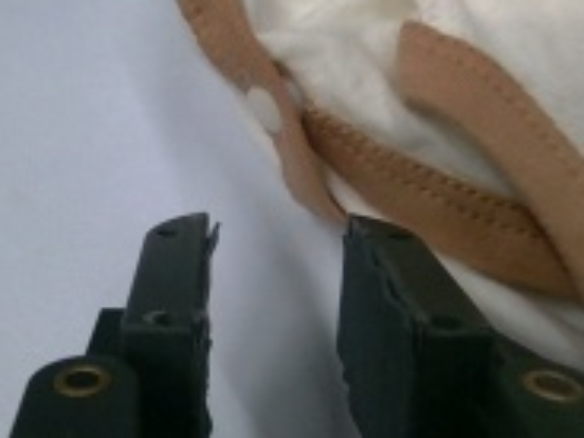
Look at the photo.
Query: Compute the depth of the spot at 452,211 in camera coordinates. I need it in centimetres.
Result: 9.8 centimetres.
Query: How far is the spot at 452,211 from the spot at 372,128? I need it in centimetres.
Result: 2.1 centimetres.
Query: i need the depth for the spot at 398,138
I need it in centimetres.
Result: 10.6 centimetres.
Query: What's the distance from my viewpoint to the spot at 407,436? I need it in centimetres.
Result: 7.1 centimetres.
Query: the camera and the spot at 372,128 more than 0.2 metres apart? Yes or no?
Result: No.
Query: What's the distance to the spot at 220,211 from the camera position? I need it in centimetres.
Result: 13.6 centimetres.
